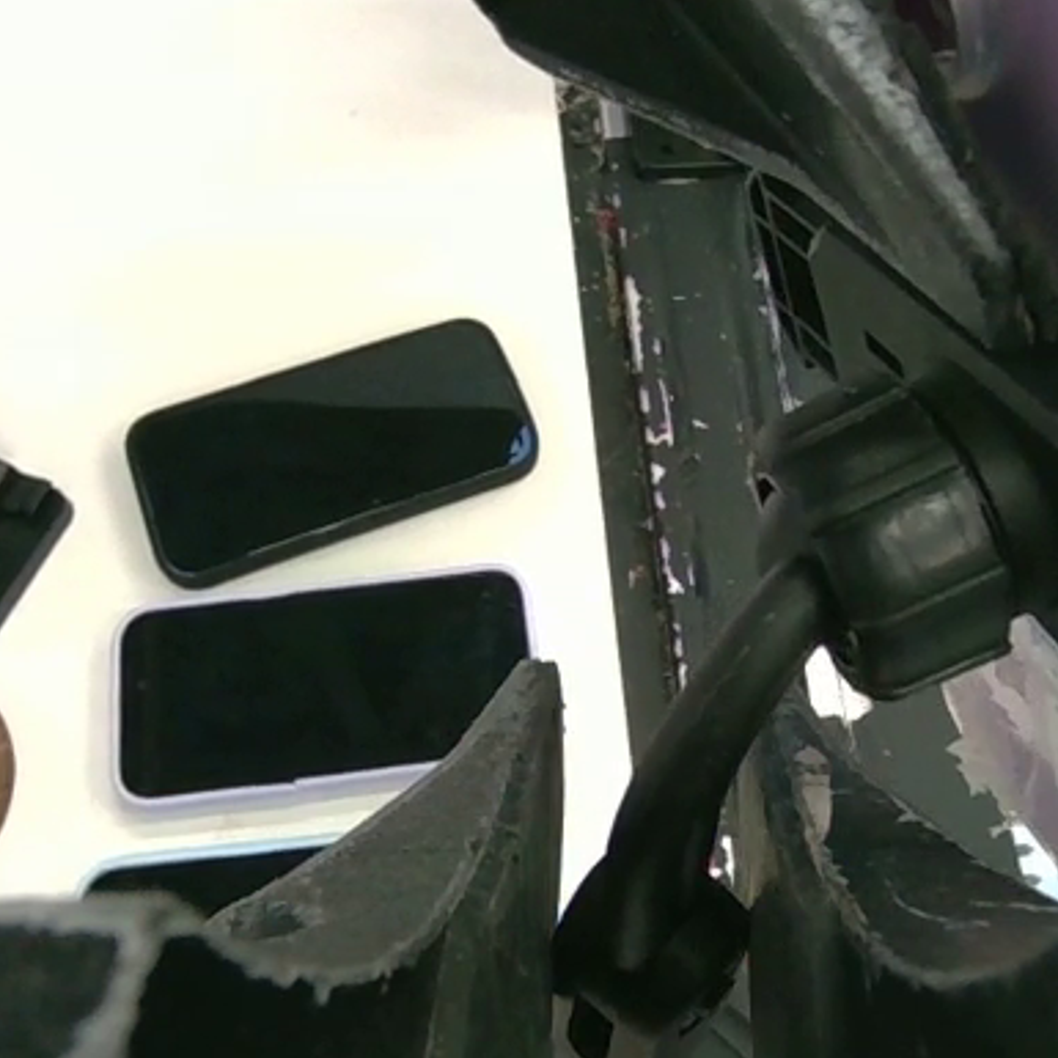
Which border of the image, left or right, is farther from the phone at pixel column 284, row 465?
right
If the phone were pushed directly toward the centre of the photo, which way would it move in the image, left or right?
right
